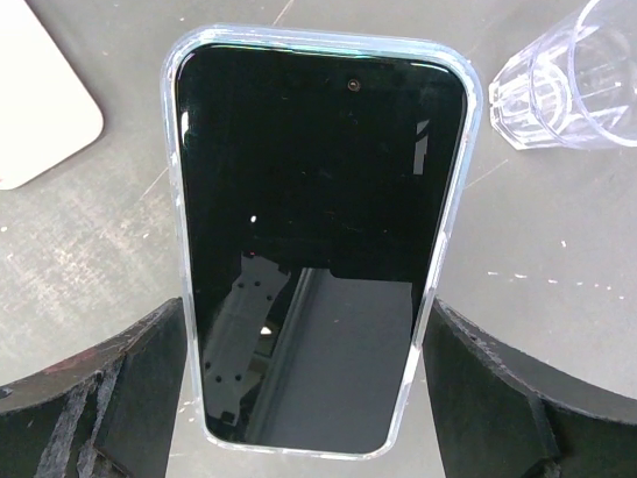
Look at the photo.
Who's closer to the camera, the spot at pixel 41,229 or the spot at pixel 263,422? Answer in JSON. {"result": "spot at pixel 263,422"}
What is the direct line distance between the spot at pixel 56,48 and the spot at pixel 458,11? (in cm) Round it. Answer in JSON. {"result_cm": 25}
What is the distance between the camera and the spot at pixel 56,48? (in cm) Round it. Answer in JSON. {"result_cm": 26}
